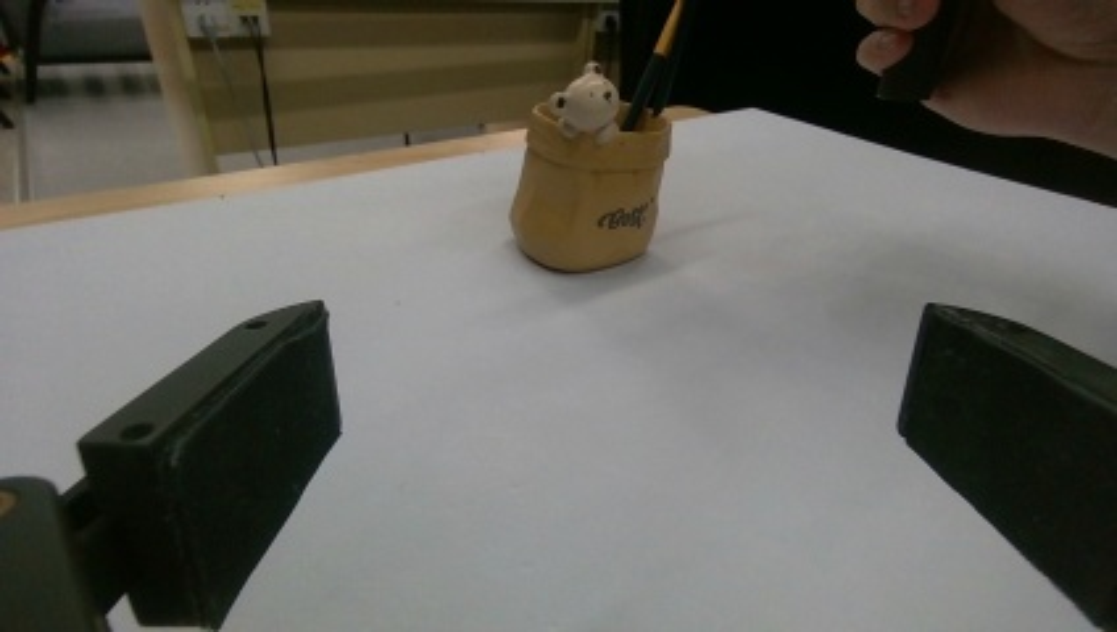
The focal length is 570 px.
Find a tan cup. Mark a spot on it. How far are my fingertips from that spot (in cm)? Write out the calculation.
Where the fingertips would meet: pixel (609, 326), depth ≈ 11.2 cm
Tan cup: pixel (588, 193), depth ≈ 29.1 cm
Forward = object depth − fingertip depth = 29.1 − 11.2 = 17.9 cm
Right of the fingertips ≈ 0.6 cm
Down from the fingertips ≈ -6.4 cm
Total distance = √(forward² + right² + down²) = √(17.9² + 0.6² + (-6.4)²) = 19.0 cm
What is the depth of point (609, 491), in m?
0.194
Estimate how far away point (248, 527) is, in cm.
6.9
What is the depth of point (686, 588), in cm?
16.6
